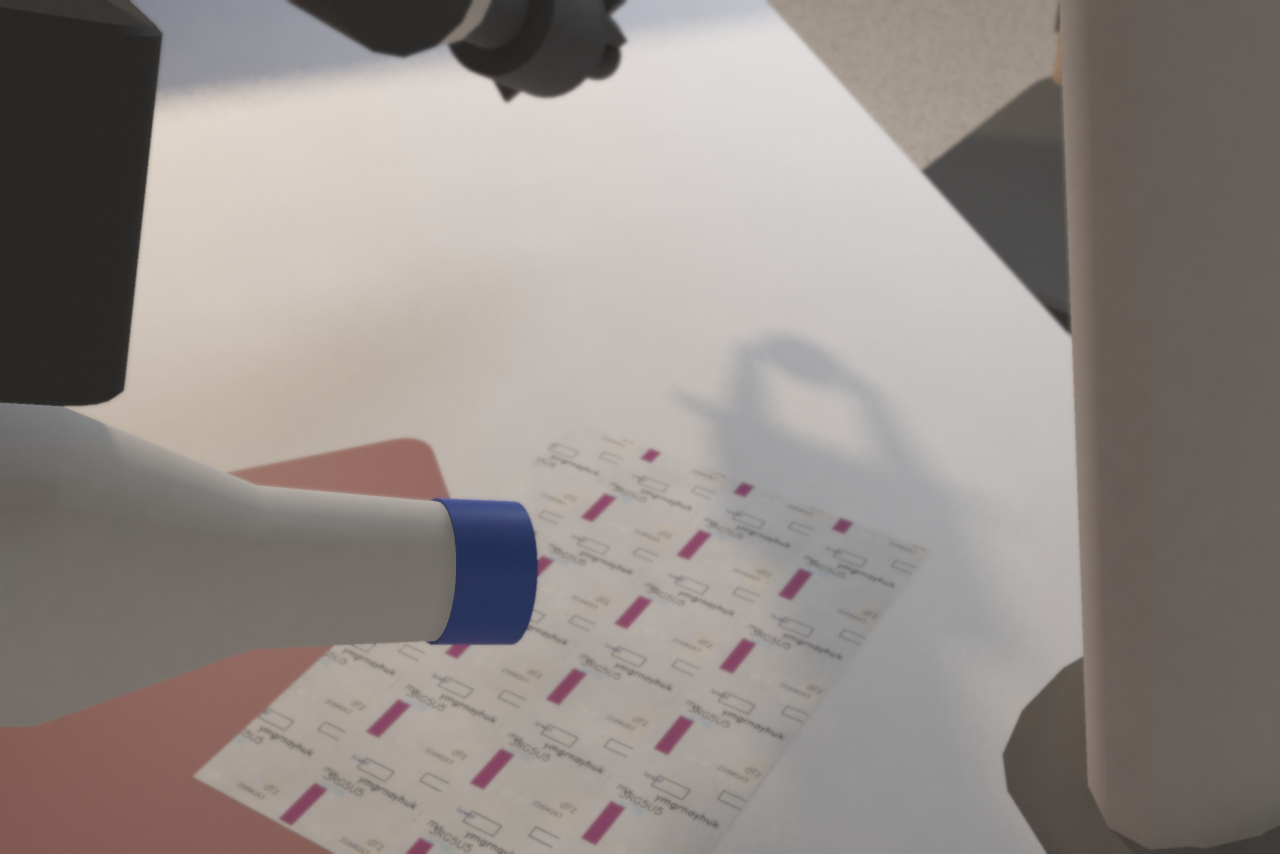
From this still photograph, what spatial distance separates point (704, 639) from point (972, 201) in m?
0.866

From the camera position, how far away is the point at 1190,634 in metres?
0.384

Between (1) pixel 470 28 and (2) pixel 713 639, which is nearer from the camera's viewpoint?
(2) pixel 713 639

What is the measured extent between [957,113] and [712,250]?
5.752 ft

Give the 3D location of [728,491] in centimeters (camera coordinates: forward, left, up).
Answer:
(86.1, -4.6, -3.3)

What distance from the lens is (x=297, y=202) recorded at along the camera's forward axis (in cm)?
111.8

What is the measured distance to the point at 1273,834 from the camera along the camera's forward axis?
42.7 centimetres

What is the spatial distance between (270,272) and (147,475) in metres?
0.768

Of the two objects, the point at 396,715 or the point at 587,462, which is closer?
the point at 396,715

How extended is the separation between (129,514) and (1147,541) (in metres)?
0.219

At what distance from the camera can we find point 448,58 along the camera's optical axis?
4.263 feet

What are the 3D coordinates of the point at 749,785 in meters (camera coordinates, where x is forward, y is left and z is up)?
(0.703, -0.046, -0.152)

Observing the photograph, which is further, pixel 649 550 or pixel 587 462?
pixel 587 462

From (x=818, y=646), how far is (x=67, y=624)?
523 mm

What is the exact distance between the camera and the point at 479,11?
0.855 m

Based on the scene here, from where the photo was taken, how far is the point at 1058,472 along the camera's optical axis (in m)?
0.870

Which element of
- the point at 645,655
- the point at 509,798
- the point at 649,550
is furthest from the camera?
the point at 649,550

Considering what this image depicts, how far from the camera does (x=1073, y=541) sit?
0.826 metres

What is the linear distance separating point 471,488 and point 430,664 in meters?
0.130

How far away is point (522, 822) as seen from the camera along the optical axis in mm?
689

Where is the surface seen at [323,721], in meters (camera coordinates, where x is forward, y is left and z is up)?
(0.737, 0.141, -0.131)

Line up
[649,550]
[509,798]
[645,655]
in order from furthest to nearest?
[649,550]
[645,655]
[509,798]

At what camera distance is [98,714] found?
2.440 ft
